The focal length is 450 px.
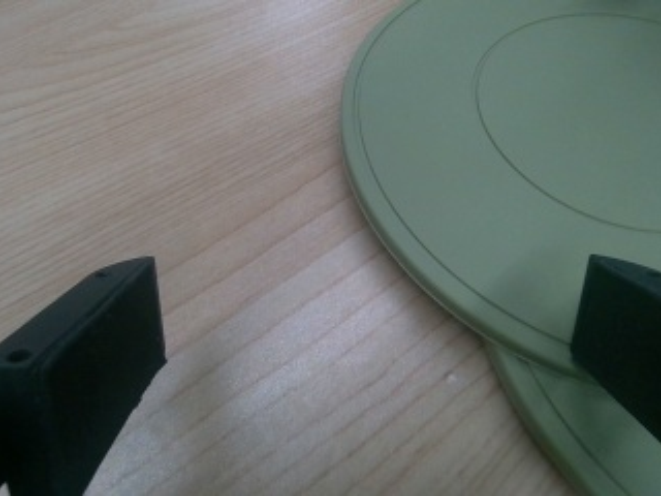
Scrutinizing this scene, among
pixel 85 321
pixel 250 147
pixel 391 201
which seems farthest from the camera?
pixel 250 147

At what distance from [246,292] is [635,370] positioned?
87mm

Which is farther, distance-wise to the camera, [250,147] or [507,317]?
[250,147]

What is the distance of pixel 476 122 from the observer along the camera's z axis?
0.119 meters

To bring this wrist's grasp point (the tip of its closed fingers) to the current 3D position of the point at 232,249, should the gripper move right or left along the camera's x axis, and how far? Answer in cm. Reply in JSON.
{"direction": "left", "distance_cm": 3.4}

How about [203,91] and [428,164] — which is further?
[203,91]

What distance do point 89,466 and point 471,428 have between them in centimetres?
8.1

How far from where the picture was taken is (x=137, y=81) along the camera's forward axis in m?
0.153

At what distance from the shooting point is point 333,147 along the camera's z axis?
14.2 centimetres

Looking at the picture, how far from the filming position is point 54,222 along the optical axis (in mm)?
129

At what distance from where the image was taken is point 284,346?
0.376 feet

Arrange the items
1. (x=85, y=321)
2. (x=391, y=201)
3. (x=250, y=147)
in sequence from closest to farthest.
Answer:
1. (x=85, y=321)
2. (x=391, y=201)
3. (x=250, y=147)

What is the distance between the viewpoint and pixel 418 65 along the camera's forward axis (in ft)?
0.432

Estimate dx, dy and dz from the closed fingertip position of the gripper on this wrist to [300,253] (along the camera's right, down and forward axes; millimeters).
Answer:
(-15, -6, 12)

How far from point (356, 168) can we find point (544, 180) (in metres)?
0.047

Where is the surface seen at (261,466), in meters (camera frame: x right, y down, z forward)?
(-0.016, 0.050, 0.103)

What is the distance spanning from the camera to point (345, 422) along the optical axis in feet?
0.351

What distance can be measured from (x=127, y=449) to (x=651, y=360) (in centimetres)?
10.8

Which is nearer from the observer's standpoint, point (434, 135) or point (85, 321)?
point (85, 321)

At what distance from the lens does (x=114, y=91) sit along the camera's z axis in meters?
0.151

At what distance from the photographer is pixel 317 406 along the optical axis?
0.108 m

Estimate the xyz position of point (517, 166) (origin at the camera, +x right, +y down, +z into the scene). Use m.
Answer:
(0.047, -0.021, 0.114)

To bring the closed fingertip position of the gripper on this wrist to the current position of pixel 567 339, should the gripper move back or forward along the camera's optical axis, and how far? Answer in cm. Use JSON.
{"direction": "back", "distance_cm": 2.3}

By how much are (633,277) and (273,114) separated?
111 millimetres

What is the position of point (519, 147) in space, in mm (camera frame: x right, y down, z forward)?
(47, -25, 111)

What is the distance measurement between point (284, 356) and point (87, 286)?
54mm

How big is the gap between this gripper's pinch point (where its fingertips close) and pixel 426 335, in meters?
0.024
